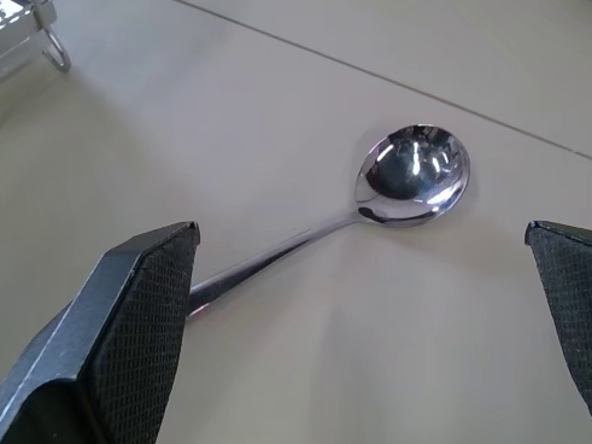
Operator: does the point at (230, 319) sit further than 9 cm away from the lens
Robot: Yep
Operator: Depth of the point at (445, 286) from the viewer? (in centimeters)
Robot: The distance from the camera to the point at (445, 286) is 18.5 cm.
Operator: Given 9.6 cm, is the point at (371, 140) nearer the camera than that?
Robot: Nope
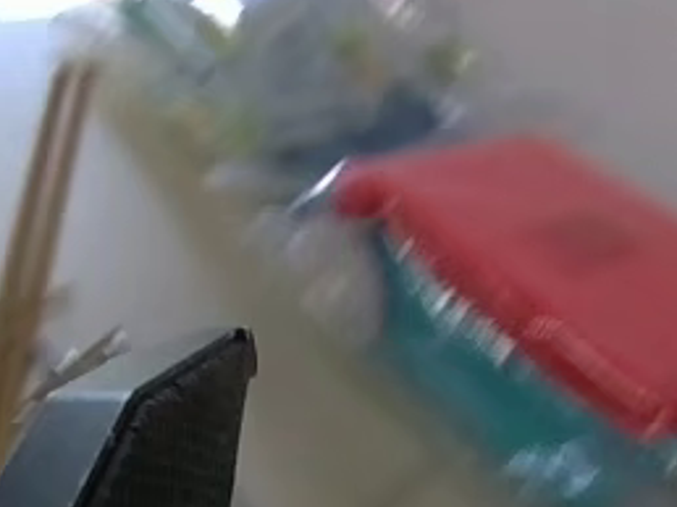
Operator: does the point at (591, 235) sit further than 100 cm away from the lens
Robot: Nope
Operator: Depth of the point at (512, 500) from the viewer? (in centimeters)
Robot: The distance from the camera to the point at (512, 500) is 48.9 cm.
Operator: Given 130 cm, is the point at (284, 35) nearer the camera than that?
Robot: Yep
